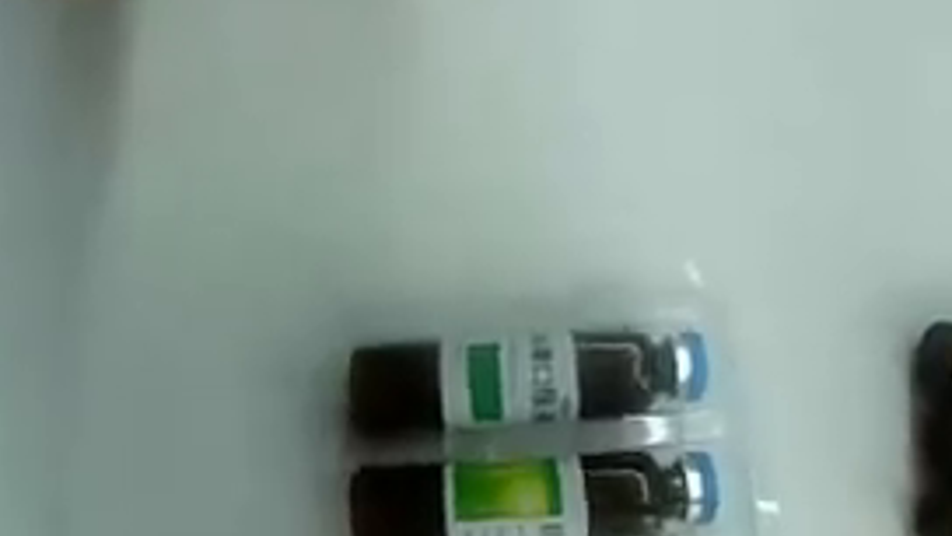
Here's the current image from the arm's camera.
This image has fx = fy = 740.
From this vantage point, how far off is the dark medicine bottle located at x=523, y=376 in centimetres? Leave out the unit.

13.9

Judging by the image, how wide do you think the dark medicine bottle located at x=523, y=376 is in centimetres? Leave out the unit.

1.7

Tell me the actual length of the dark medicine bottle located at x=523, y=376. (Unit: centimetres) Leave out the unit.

7.2

